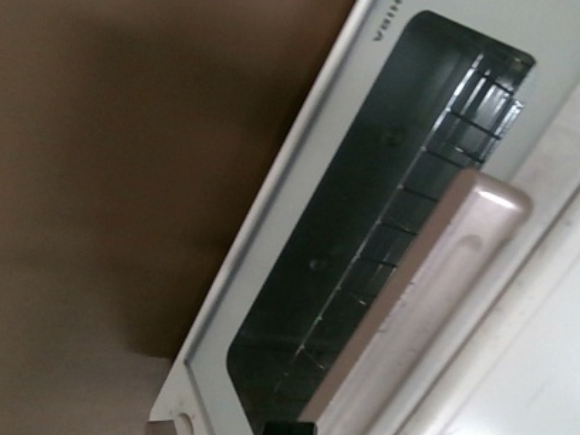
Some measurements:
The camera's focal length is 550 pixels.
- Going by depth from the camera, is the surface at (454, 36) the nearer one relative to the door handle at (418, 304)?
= Nope.
